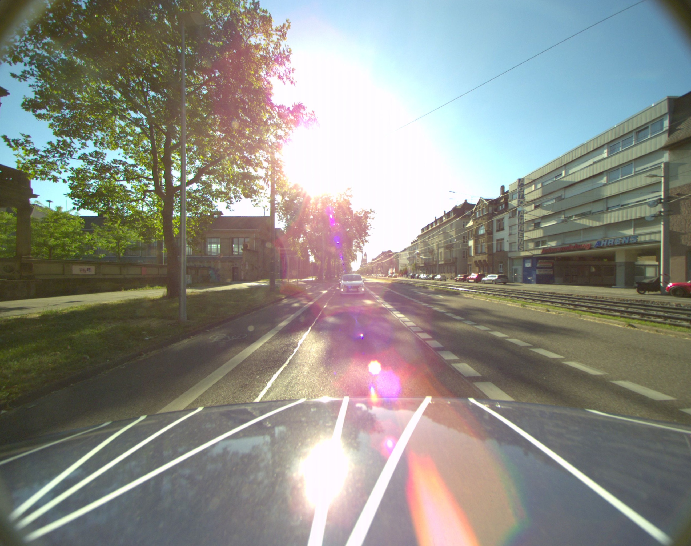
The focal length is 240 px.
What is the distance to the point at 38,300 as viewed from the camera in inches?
433

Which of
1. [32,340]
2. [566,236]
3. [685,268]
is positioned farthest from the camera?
[566,236]

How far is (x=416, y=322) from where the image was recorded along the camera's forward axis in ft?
25.9

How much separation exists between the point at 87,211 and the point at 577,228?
4326 centimetres

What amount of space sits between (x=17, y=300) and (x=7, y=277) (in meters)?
0.98

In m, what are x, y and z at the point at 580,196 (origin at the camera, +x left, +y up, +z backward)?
(-26.49, 9.01, -27.50)

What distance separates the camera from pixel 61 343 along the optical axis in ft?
16.6

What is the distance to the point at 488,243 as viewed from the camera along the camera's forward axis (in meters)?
44.2

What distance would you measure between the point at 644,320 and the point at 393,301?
9378mm

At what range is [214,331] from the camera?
711 cm

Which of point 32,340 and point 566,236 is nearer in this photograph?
point 32,340

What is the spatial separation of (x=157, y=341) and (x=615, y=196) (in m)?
37.3

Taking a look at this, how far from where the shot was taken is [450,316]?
8.76m

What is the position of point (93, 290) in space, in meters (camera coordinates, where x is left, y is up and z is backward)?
(14.08, -0.81, -13.49)

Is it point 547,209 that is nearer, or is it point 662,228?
point 662,228

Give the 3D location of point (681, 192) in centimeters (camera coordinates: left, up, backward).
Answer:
(-2647, 661, -1922)

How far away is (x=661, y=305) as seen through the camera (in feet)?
37.5

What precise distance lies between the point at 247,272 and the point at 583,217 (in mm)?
41509

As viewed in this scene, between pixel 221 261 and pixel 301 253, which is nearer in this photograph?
pixel 221 261

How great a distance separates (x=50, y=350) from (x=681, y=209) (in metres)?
36.0

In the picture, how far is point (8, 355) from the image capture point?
169 inches

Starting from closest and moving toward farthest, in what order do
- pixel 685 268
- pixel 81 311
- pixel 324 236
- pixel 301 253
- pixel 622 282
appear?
pixel 81 311, pixel 685 268, pixel 622 282, pixel 324 236, pixel 301 253

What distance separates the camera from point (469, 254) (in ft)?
175
